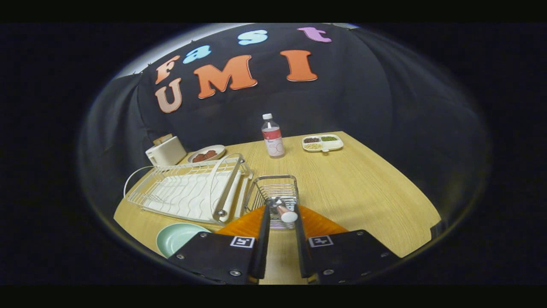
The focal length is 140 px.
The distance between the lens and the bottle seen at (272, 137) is 46.1 cm.
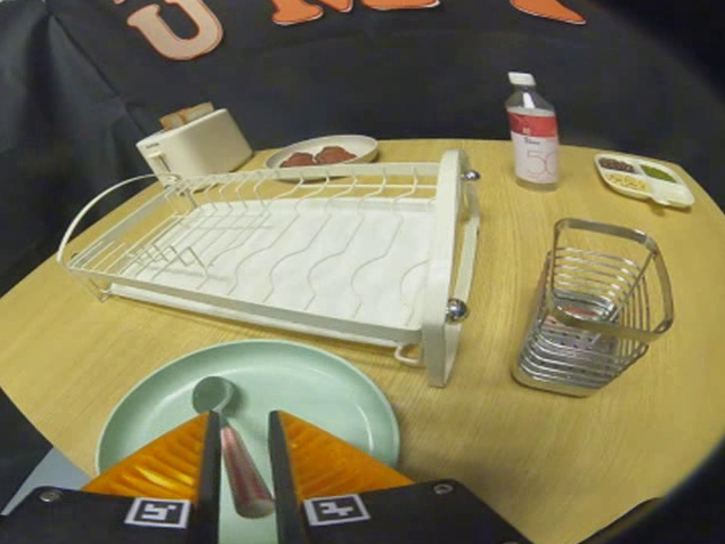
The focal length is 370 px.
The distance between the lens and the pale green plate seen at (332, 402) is 25.2 cm.
